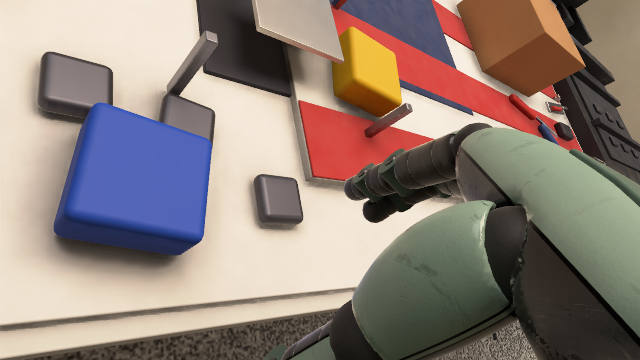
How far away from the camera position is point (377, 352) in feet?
0.28

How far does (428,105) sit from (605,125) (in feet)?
3.48

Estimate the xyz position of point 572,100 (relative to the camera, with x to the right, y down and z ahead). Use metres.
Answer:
(0.898, -0.283, 1.439)

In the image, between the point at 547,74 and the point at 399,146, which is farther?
the point at 547,74

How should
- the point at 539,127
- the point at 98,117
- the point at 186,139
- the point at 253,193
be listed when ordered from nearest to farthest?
the point at 98,117, the point at 186,139, the point at 253,193, the point at 539,127

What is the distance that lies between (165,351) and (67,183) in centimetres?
83.7

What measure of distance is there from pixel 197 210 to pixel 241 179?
107mm

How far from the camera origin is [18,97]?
32.1 cm

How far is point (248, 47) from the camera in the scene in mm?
510

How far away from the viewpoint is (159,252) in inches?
13.21

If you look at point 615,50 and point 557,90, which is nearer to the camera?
point 557,90

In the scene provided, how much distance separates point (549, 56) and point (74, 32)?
1.04 m

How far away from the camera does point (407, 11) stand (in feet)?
2.82

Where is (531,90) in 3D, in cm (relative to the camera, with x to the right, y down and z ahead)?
(60.8, -25.7, 116.4)

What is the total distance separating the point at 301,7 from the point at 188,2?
0.14 metres

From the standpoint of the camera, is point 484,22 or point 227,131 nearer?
point 227,131

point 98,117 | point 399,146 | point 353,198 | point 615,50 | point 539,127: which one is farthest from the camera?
point 615,50

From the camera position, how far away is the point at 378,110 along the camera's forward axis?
601mm

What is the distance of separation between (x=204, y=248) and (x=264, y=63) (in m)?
0.26

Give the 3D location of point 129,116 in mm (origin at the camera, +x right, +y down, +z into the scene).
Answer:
(-151, -50, 321)

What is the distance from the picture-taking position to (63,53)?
1.176 ft

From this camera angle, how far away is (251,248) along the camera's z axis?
0.41 meters

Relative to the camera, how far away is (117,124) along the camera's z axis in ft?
1.02
